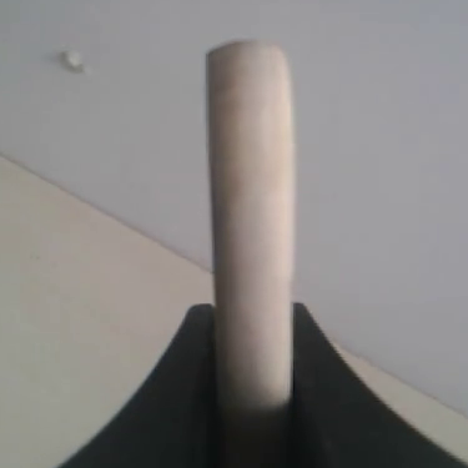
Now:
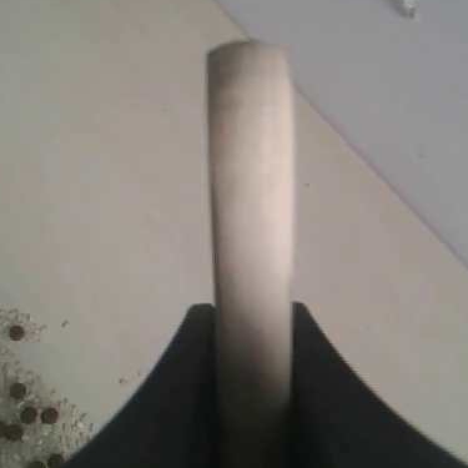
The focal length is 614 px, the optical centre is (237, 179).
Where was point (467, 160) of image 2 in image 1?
[181, 185]
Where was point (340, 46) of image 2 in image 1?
[33, 112]
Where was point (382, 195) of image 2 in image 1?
[125, 240]
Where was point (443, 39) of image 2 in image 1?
[116, 84]
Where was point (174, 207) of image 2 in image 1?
out of view
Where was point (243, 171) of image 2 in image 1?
moved
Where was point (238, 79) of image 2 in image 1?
moved
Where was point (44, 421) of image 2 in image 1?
out of view
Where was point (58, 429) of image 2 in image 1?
out of view
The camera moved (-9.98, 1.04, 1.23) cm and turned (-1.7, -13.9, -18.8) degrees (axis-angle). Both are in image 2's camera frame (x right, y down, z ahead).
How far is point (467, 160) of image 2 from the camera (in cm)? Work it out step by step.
Match in image 1: (181, 185)
Lens distortion: small
With the camera's turn undone = (181, 185) rotated by (1.7, 13.9, 18.8) degrees = (332, 173)
Disparity in x = 332 - 467 = -135 px
Pixels from centre = 332 - 237 = 95 px
Depth = (focal length × move right - pixels from centre × move ahead) / disparity = (614 × (-9.98) - 95 × 1.23) / (-135) = (-6127.72 - 116.85) / (-135) = -6244.57 / (-135) = 46.3 cm
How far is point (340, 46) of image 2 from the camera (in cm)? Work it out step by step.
Match in image 1: (33, 112)
Lens distortion: small
With the camera's turn undone = (33, 112) rotated by (1.7, 13.9, 18.8) degrees = (219, 61)
Disparity in x = 219 - 340 = -121 px
Pixels from centre = 219 - 237 = -18 px
Depth = (focal length × move right - pixels from centre × move ahead) / disparity = (614 × (-9.98) - (-18) × 1.23) / (-121) = (-6127.72 - (-22.14)) / (-121) = -6105.58 / (-121) = 50.5 cm
